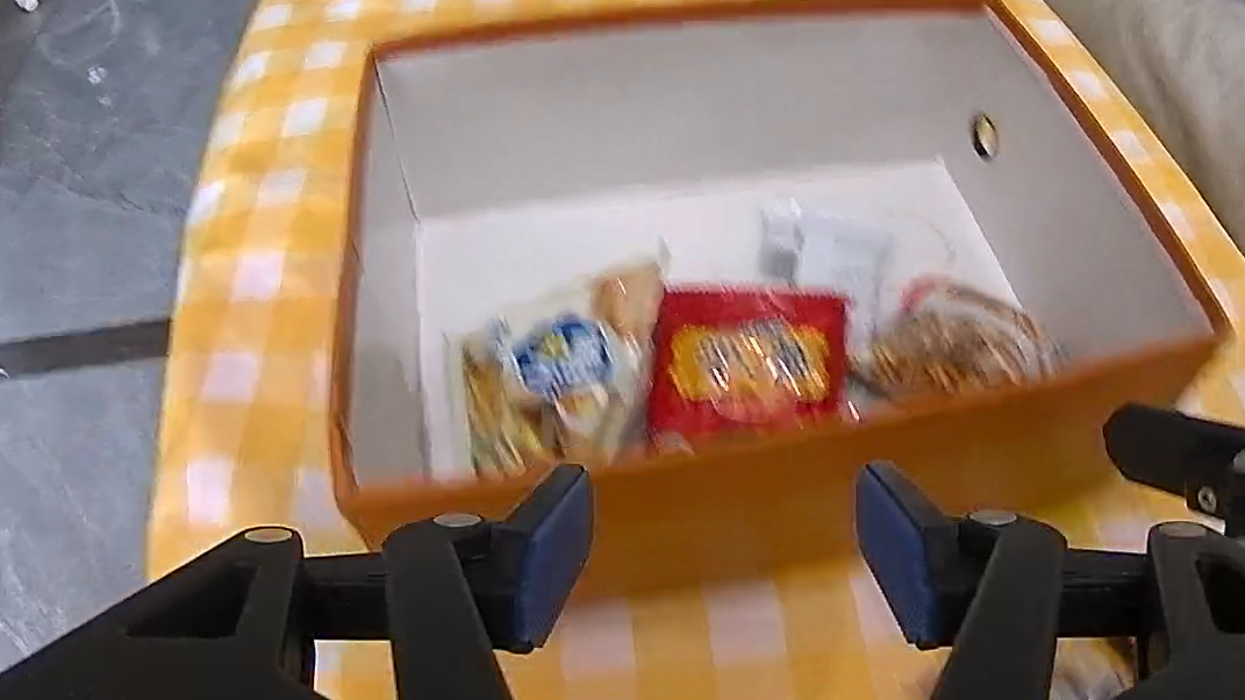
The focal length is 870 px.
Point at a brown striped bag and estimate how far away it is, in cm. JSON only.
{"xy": [959, 349], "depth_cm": 32.6}
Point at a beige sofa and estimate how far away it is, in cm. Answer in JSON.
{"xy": [1244, 81], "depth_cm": 60.2}
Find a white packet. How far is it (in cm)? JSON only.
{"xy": [825, 244], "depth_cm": 40.6}
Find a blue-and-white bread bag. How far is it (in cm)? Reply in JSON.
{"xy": [546, 372], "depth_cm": 30.2}
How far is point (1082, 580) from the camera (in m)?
0.089
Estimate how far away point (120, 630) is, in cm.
6.6
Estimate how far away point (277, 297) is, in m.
0.381
